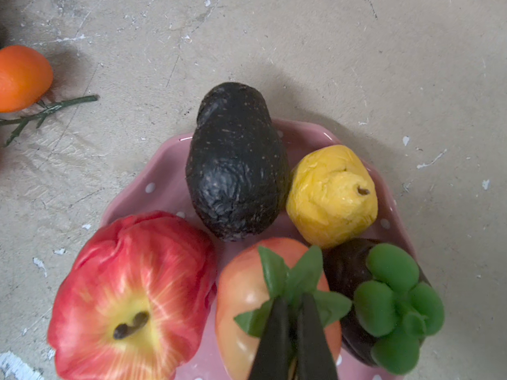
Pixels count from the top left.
Within the camera frame, is the dark avocado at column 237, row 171 situated up or down from the wrinkled red apple? Answer: up
Compared to the wrinkled red apple, is the yellow lemon down or up on screen? Answer: up
Is the dark avocado narrow enough for the fingers, given they open to 0.03 m? Answer: no
Which side is the yellow lemon on compared to the wrinkled red apple in the image, right or left? Answer: right
The dark avocado doesn't move. Which way, right or left, does the yellow lemon need to travel in the image to reach it? Answer: left
